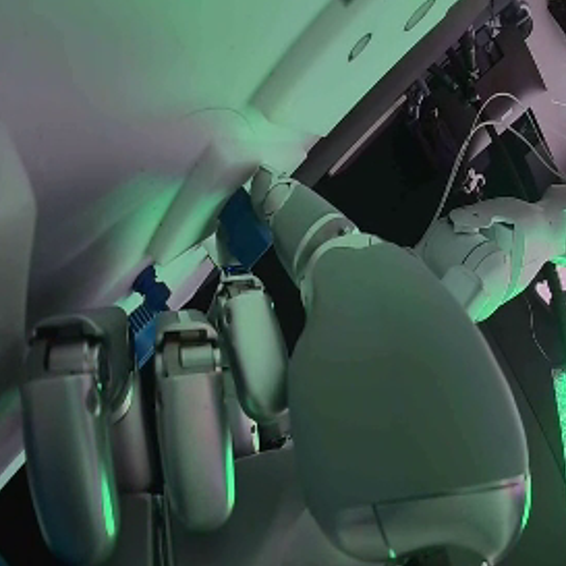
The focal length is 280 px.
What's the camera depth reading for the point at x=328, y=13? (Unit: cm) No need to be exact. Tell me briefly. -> Approximately 7 centimeters.
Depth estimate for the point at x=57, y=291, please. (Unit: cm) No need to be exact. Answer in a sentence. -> The depth is 7 centimeters.
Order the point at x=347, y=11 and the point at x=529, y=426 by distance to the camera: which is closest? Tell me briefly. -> Closer: the point at x=347, y=11
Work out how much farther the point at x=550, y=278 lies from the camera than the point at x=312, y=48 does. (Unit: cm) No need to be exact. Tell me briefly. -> by 43 centimeters
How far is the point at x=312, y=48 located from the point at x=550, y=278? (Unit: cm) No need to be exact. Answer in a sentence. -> My estimate is 79 centimeters.
